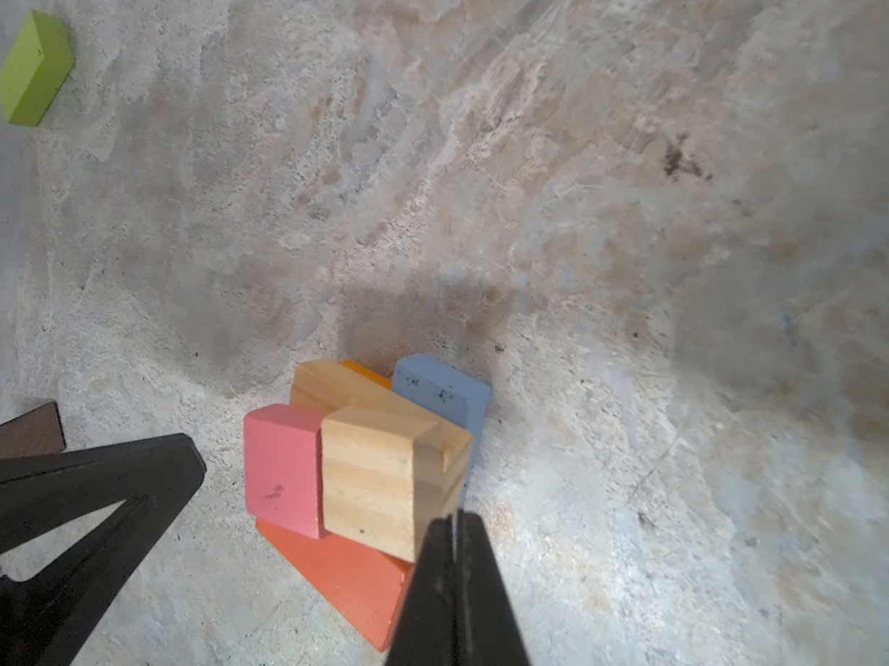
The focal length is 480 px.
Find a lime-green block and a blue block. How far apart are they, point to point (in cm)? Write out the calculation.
Lime-green block: at (40, 60), depth ≈ 26.5 cm
Blue block: at (447, 392), depth ≈ 14.5 cm
Difference across the image ≈ 26.5 cm
Depth difference = 26.5 - 14.5 = 12.0 cm
Distance = sqrt(difference across the image^2 + depth difference^2) = sqrt(26.5^2 + 12.0^2) = 29.1 cm
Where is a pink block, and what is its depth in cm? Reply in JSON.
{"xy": [279, 428], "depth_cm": 13.8}
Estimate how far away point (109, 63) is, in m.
0.258
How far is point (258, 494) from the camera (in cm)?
14.5
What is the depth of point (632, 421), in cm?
13.3
